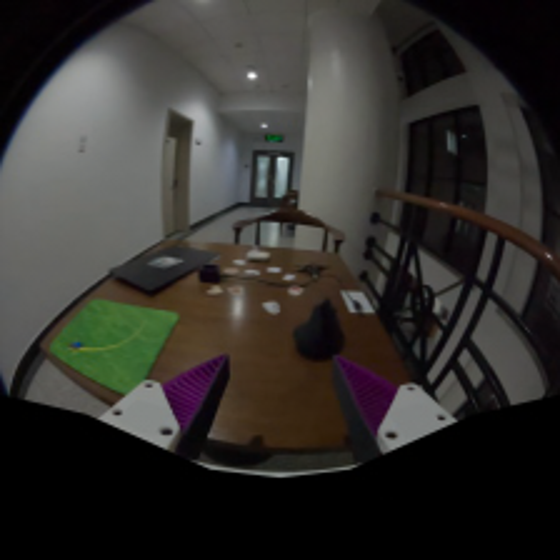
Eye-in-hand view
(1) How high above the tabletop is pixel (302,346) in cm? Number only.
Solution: 1.9
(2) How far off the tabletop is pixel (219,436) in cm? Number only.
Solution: 0.0
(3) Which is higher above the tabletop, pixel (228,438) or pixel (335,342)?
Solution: pixel (335,342)
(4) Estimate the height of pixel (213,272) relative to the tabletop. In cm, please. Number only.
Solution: 2.4
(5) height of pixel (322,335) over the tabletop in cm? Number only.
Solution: 4.4
